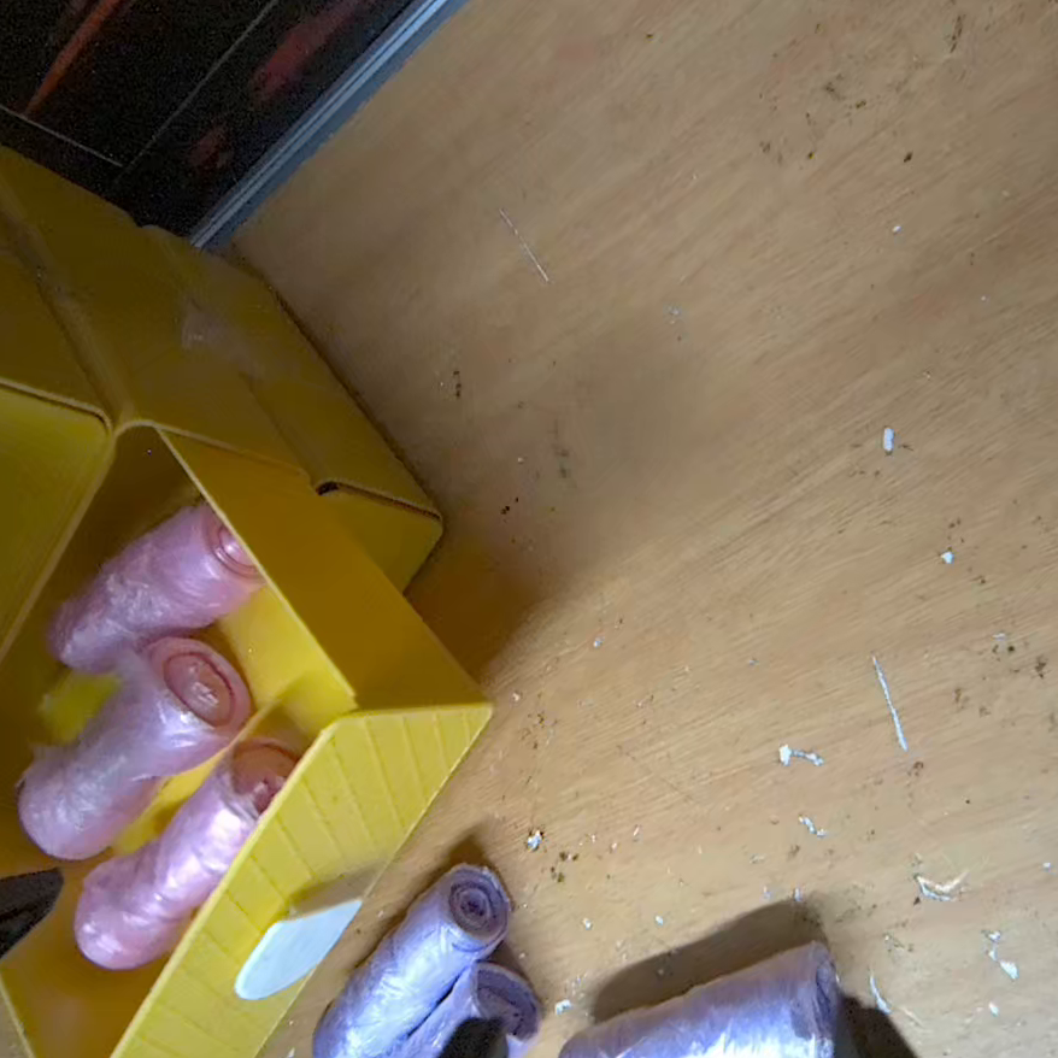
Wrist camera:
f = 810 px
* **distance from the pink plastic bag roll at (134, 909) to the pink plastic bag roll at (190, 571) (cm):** 11
